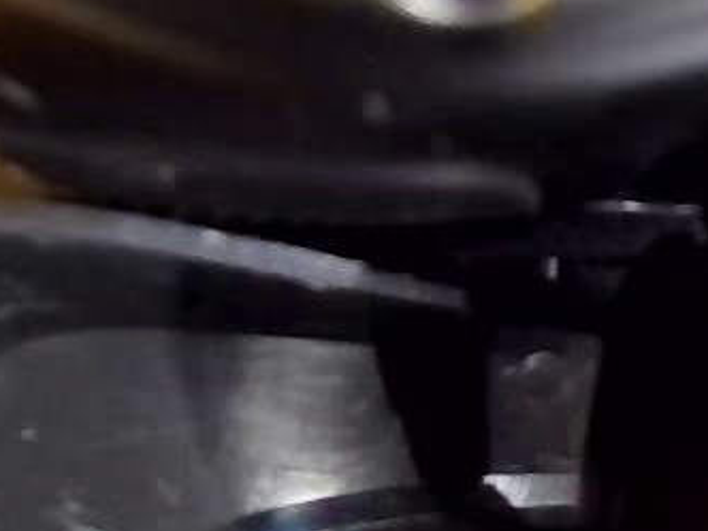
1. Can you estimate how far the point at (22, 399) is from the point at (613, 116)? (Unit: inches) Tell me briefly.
approx 3.0 in
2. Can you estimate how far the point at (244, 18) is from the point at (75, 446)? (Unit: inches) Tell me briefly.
approx 2.4 in
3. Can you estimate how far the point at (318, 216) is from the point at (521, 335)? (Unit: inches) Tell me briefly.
approx 1.5 in
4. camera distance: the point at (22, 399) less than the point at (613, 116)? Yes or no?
No.
